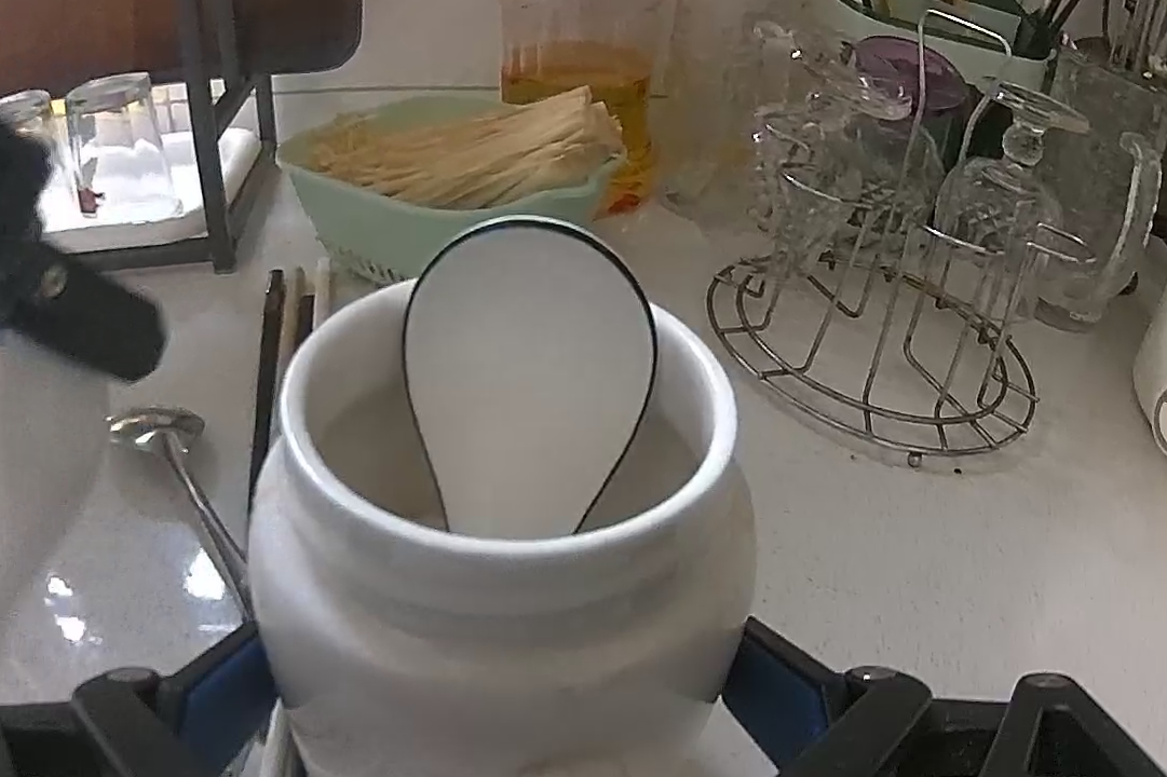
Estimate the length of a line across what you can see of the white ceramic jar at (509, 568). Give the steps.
Physical span ~ 6.7 cm
Edges: (251, 562), (754, 575)
Span in pixels = sqrt((754 - 251)**2 + (575 - 562)**2) = 503 px
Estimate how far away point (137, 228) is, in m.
0.379
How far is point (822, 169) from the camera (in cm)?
31.0
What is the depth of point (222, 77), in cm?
38.7
